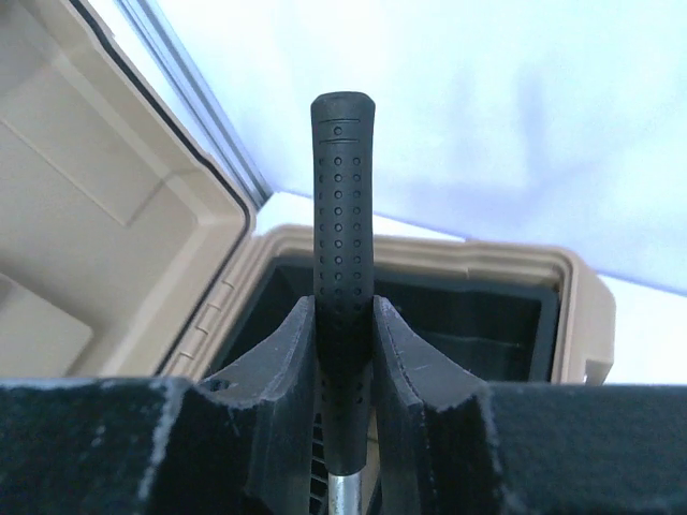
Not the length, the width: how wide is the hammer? 0.7 inches
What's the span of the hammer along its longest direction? 5.0 inches
